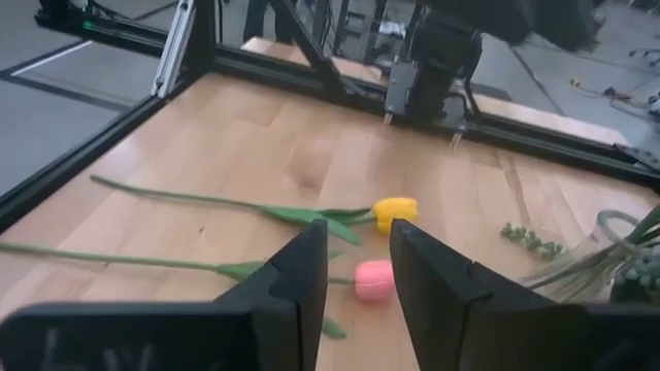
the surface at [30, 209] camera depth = 29.4 centimeters.
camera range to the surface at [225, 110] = 45.9 centimeters.
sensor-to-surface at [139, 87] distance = 191.9 centimeters.
